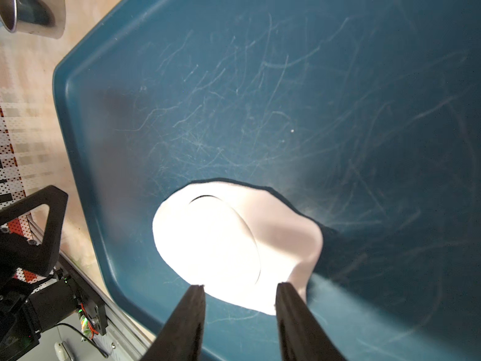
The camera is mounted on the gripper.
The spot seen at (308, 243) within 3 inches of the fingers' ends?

yes

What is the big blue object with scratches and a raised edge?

It looks like a tray.

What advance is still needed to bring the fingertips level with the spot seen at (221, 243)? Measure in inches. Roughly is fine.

Something like 2 inches.

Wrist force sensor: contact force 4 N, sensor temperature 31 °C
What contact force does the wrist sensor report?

The wrist sensor reports a contact force of 4 N.

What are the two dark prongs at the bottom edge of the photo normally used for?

They are gripper fingers, used for grasping and holding things.

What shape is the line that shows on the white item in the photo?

A curved arc

